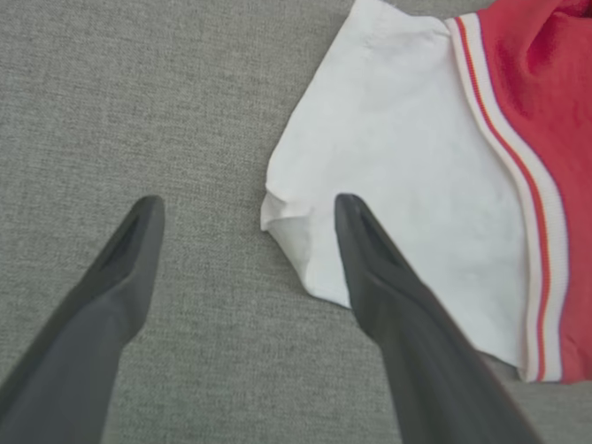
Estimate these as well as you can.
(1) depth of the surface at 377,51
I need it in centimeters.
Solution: About 19.0 cm from the camera.
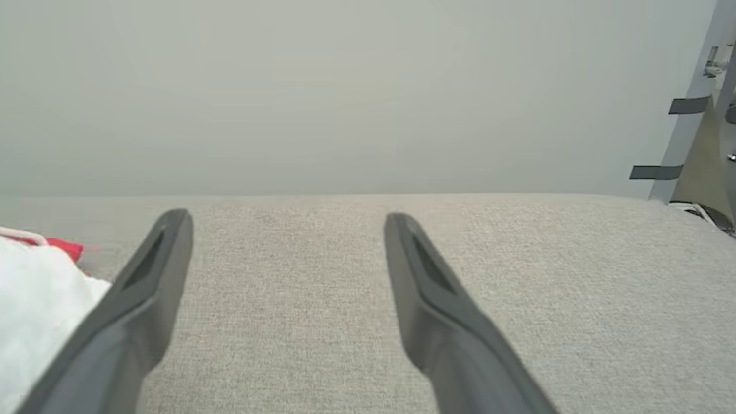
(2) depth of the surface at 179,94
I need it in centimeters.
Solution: About 60.4 cm from the camera.
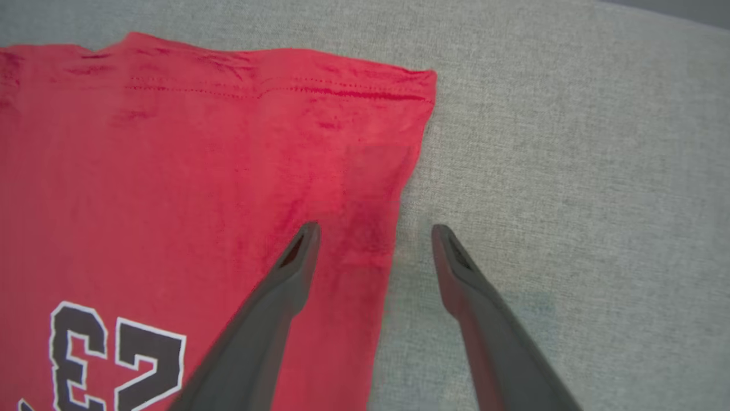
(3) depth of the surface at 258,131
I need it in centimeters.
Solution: About 13.7 cm from the camera.
